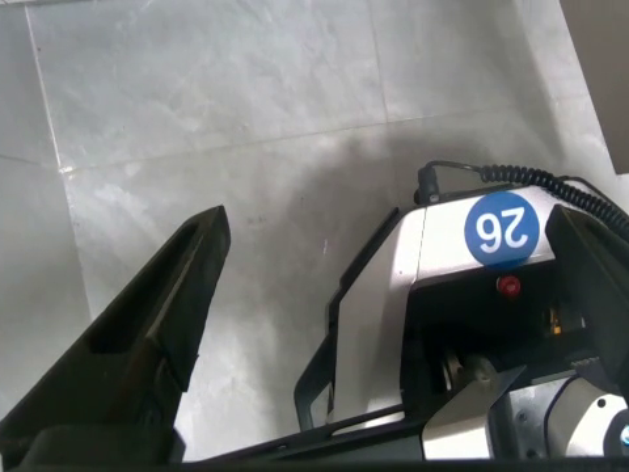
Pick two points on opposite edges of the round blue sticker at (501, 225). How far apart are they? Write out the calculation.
Physical span ≈ 8.8 cm
Endpoints: (501, 193), (501, 264)
Span in pixels = 264 - 193 = 71 px
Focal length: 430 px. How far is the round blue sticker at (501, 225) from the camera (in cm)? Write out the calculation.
Depth = focal length * physical span / span in pixels = 430 * 8.8 / 71 = 53.3 cm
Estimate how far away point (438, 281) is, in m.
0.53
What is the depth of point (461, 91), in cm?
74.7
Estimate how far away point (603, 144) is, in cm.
81.0
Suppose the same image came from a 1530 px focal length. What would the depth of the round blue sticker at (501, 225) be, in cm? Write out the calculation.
Depth = focal length * physical span / span in pixels = 1530 * 8.8 / 71 = 189.6 cm
